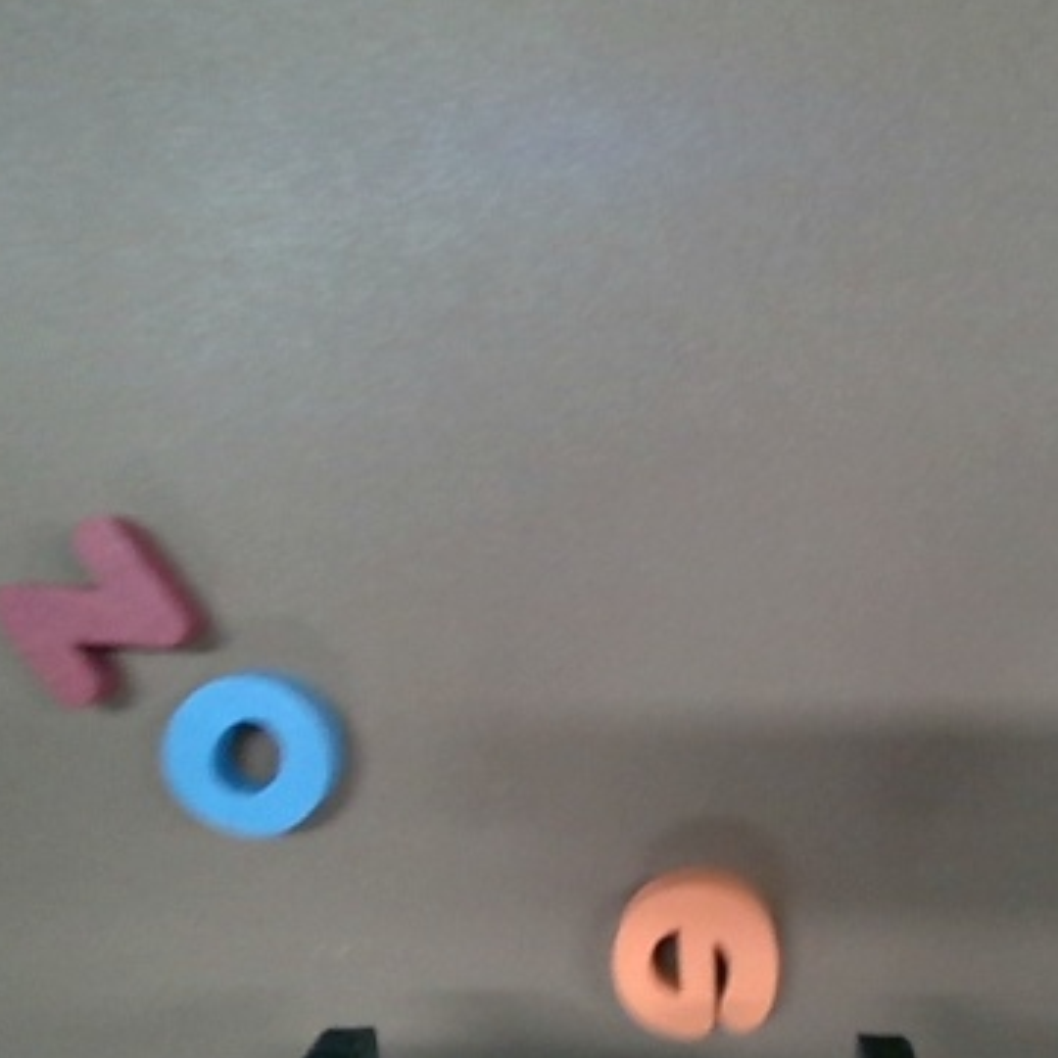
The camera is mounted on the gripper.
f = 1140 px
How far back from the lens is the orange letter? Roughly is fine.

It's about 0.18 metres away.

